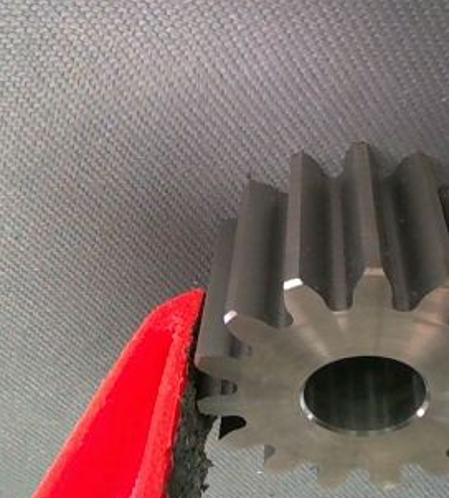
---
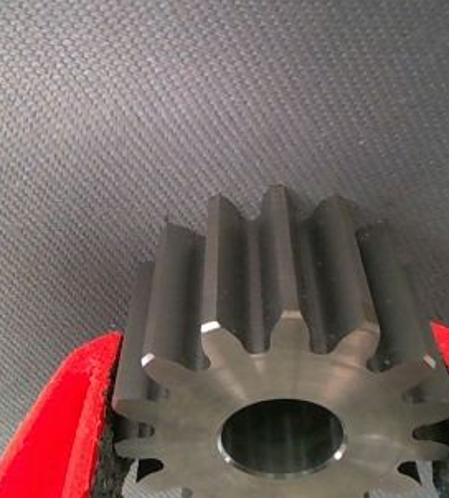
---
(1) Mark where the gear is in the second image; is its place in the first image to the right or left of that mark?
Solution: right
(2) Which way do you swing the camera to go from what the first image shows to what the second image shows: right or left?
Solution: right
